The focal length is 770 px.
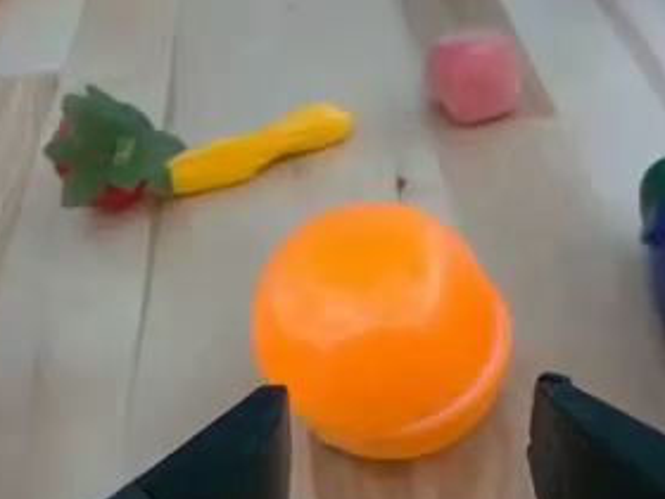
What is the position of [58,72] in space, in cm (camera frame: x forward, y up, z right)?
(30.8, 7.0, -10.9)

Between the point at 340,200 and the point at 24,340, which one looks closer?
the point at 24,340

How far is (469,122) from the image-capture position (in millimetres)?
256

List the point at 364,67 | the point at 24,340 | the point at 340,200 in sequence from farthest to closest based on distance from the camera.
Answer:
the point at 364,67
the point at 340,200
the point at 24,340

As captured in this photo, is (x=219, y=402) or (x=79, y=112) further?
(x=79, y=112)

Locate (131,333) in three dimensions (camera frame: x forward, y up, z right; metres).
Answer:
(0.204, -0.023, -0.053)

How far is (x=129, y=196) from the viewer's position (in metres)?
0.236

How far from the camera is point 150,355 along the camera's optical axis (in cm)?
19.8

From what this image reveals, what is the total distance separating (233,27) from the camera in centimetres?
32.1

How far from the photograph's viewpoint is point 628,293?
198 mm

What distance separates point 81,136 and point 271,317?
0.103 metres

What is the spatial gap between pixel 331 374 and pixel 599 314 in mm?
84

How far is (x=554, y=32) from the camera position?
0.295 metres

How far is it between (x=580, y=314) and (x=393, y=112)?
10.4 centimetres

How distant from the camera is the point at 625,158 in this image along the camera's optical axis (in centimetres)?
23.7

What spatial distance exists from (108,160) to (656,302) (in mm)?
155

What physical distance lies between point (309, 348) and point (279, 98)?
0.500ft

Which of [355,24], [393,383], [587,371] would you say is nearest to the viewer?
[393,383]

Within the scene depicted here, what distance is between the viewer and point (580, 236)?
0.704 ft

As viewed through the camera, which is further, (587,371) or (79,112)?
(79,112)

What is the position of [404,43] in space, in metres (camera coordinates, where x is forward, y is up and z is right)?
(0.299, 0.079, 0.028)

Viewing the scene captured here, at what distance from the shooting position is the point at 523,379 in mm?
182
